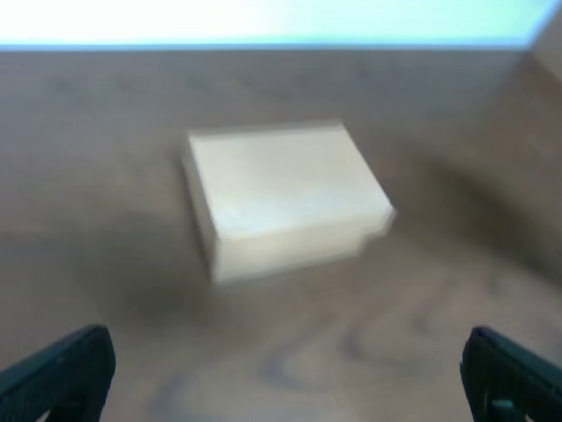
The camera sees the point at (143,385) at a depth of 36.2 cm.
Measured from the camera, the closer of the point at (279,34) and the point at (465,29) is the point at (279,34).
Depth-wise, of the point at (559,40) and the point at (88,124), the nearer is the point at (88,124).
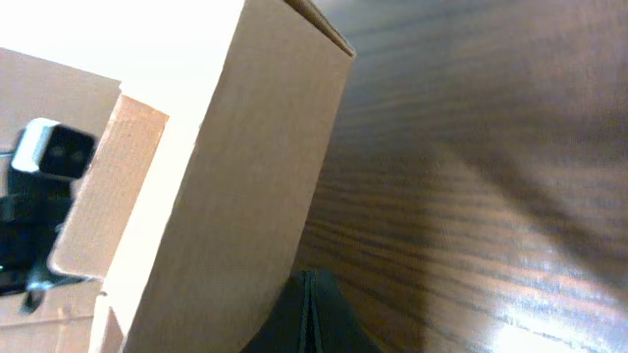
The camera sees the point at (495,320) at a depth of 12.4 cm.
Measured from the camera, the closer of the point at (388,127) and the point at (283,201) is the point at (283,201).
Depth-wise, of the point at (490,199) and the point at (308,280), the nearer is the point at (308,280).
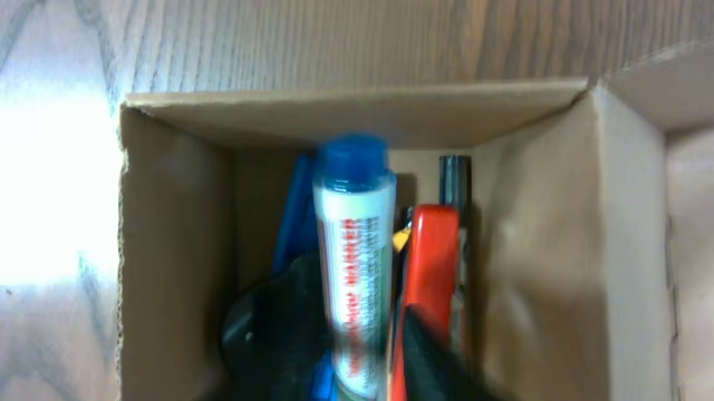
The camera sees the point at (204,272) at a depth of 15.2 cm.
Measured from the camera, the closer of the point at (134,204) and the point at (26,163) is the point at (134,204).
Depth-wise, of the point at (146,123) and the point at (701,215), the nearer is the point at (146,123).
